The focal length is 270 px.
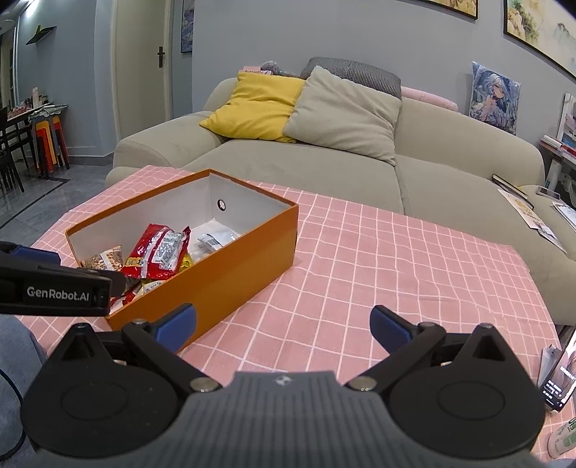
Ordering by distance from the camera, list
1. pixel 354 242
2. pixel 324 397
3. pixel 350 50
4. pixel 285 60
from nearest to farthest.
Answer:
pixel 324 397 < pixel 354 242 < pixel 350 50 < pixel 285 60

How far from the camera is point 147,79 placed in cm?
209.5

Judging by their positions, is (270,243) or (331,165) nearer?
(270,243)

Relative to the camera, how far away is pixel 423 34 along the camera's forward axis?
93.9 centimetres

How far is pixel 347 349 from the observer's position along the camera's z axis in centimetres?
32.1

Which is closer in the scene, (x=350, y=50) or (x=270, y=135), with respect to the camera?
(x=270, y=135)

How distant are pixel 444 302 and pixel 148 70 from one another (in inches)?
117.53

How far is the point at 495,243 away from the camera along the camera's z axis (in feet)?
1.84

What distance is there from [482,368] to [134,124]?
2.88m

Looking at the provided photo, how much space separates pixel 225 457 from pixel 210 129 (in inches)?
45.93

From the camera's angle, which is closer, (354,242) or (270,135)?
(354,242)

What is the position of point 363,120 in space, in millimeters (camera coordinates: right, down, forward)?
(312, -487, 956)

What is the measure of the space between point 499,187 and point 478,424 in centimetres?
126.4

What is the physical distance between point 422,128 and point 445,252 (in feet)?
2.74

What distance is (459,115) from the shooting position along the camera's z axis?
3.404 feet

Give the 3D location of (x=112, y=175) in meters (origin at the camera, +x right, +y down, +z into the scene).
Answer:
(-0.630, -0.246, 0.816)

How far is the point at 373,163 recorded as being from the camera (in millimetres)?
894

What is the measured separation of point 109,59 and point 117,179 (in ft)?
5.80

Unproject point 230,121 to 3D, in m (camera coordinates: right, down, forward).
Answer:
(-0.222, -0.500, 1.014)

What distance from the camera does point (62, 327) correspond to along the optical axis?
0.28 m

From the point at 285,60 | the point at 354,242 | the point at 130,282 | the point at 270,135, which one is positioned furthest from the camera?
the point at 285,60

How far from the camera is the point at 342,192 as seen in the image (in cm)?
70.2

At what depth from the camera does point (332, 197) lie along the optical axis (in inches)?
26.01
